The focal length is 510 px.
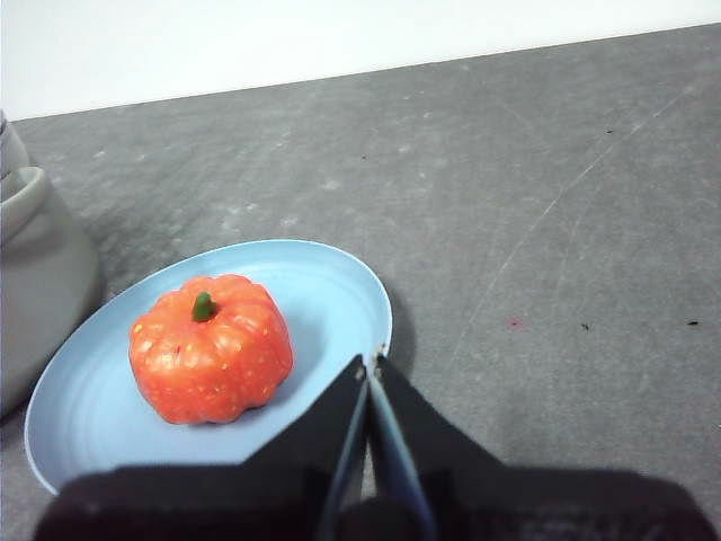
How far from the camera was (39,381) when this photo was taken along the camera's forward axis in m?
0.28

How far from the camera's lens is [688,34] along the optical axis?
60.9 cm

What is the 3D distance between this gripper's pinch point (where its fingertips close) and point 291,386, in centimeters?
15.7

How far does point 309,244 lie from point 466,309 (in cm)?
11.7

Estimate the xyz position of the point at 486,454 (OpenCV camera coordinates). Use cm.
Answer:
(1.9, 3.0, 8.2)

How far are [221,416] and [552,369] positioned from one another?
0.551ft

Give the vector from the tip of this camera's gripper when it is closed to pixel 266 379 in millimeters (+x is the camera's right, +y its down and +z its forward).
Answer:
(-51, 29, 120)

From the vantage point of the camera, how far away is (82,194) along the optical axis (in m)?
0.56

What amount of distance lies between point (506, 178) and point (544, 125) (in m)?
0.10

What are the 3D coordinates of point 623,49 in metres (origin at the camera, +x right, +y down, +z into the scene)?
(0.303, -0.263, 0.609)

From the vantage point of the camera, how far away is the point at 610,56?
596 mm

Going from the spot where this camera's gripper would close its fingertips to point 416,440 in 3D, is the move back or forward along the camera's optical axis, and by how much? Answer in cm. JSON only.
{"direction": "back", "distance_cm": 4.8}

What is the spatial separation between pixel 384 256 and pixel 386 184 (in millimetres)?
107

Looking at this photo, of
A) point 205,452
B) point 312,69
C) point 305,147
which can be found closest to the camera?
point 205,452

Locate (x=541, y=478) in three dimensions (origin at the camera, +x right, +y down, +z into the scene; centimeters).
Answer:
(1.9, 2.3, 5.6)

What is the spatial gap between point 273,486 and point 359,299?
0.26 metres

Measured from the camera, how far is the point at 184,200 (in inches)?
19.65

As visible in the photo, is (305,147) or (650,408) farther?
(305,147)

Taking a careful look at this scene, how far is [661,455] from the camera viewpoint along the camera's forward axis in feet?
0.70

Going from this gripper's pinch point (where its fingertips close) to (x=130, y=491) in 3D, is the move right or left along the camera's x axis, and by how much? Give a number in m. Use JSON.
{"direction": "left", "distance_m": 0.025}

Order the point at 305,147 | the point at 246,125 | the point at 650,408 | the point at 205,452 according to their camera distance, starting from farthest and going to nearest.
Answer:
the point at 246,125 → the point at 305,147 → the point at 205,452 → the point at 650,408

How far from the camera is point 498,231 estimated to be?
36.0 cm

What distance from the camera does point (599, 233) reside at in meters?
0.34

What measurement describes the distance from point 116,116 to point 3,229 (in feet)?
2.02

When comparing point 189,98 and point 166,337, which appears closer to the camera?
point 166,337

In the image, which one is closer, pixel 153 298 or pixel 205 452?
pixel 205 452

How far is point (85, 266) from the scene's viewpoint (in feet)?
1.09
